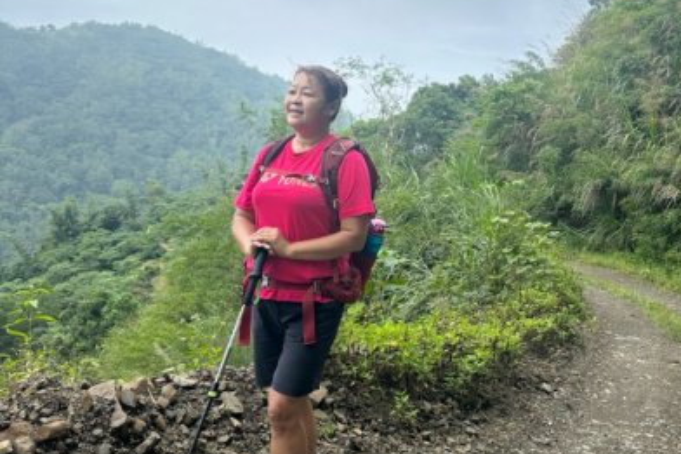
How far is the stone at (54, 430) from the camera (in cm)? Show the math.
Opposite edges: (32, 436), (71, 425)
Real span ≈ 19.0 cm
Span in pixels = √((71 - 32)² + (436 - 425)²) = 41 px
Focal length ≈ 720 px
Depth = focal length · real span / span in pixels = 720 · 19.0 / 41 = 333.7 cm
